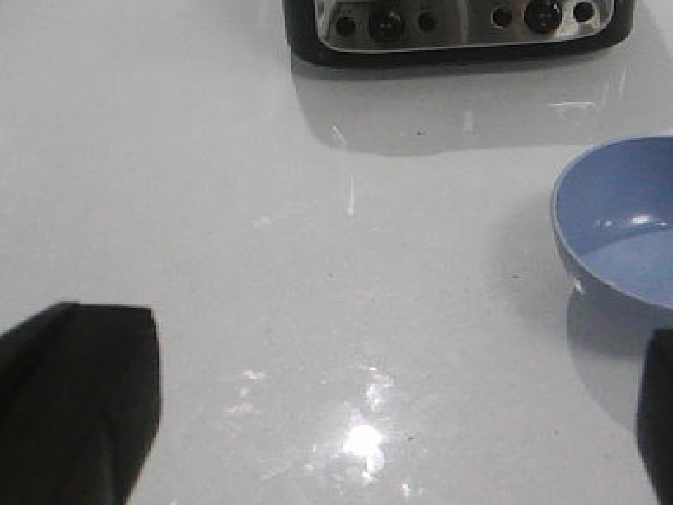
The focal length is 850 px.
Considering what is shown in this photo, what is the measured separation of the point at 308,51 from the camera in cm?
64.1

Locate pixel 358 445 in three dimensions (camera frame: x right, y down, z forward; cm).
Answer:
(1.2, 9.5, 43.2)

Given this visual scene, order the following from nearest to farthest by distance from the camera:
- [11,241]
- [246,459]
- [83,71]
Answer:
[246,459], [11,241], [83,71]

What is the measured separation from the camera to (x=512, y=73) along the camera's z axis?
63.4 cm

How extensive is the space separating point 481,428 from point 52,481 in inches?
14.47

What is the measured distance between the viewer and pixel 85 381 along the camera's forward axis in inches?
3.76

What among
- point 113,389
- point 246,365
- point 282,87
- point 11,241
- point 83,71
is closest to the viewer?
point 113,389

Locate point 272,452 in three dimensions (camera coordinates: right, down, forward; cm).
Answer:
(-3.1, 9.8, 43.6)

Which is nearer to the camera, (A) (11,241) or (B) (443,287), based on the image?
(B) (443,287)

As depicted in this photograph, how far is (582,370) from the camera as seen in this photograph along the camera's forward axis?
44.5cm

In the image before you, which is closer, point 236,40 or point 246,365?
point 246,365

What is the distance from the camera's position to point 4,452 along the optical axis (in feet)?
0.278

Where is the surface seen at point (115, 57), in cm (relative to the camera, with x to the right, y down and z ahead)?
(-18.0, -16.0, 70.4)

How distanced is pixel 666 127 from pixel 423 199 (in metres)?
0.184

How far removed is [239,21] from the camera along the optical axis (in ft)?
2.388

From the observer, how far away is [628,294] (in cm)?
40.3

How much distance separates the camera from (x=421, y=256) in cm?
51.4

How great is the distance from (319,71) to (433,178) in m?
0.157

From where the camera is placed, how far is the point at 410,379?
0.454 metres

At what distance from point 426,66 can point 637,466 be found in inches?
13.96

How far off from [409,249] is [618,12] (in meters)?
0.254

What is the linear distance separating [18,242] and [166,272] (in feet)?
0.344
